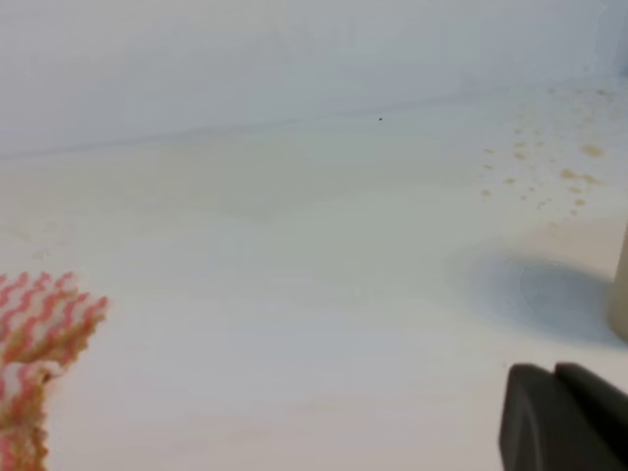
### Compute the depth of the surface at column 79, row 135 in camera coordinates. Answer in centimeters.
56.5 cm

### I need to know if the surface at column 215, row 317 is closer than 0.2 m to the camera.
No

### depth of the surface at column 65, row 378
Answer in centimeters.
33.4 cm

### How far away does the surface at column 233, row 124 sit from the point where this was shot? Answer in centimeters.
60.0 cm

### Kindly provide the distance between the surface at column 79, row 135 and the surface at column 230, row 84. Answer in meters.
0.149 m

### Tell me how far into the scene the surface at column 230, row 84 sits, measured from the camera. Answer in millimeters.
579 mm

